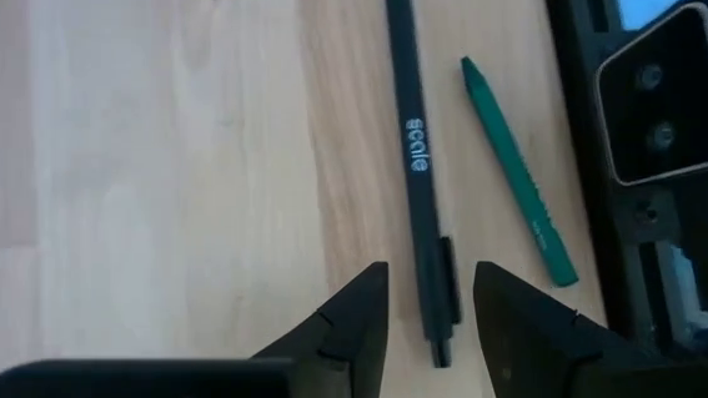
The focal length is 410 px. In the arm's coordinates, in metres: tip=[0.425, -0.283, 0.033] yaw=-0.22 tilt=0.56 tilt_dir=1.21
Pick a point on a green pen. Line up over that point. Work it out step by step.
Green pen: at (488, 112)
Going straight down, the gripper lands at: (417, 290)
Gap right in the image ≈ 0.026 m
Gap up in the image ≈ 0.064 m
Image right, in the arm's axes = (cos(yaw), sin(yaw)) = (cos(-0.22), sin(-0.22)) = (0.976, -0.218)
Image up, in the arm's axes = (-sin(yaw), cos(yaw)) = (0.218, 0.976)
Move = gap right × image right + gap up × image up = 0.026 × (0.976, -0.218) + 0.064 × (0.218, 0.976) = (0.039, 0.057) m
Goal = tip + move = (0.425, -0.283) + (0.039, 0.057) = (0.464, -0.226) m
Length of the move = √(0.039² + 0.057²) = 0.069 m
Lined up before moving (within 0.02 m)? 0.069 ≥ 0.02, so no
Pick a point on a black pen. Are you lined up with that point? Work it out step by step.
Black pen: at (438, 300)
Going straight down, the gripper lands at: (417, 290)
Gap right in the image ≈ 0.007 m
Gap up in the image ≈ -0.003 m
Image right, in the arm's axes = (cos(yaw), sin(yaw)) = (cos(-0.22), sin(-0.22)) = (0.976, -0.218)
Image up, in the arm's axes = (-sin(yaw), cos(yaw)) = (0.218, 0.976)
Move = gap right × image right + gap up × image up = 0.007 × (0.976, -0.218) + (-0.003) × (0.218, 0.976) = (0.006, -0.004) m
Goal = tip + move = (0.425, -0.283) + (0.006, -0.004) = (0.431, -0.287) m
Length of the move = √(0.006² + (-0.004)²) = 0.007 m
Lined up (within 0.02 m)? 0.007 < 0.02, so yes
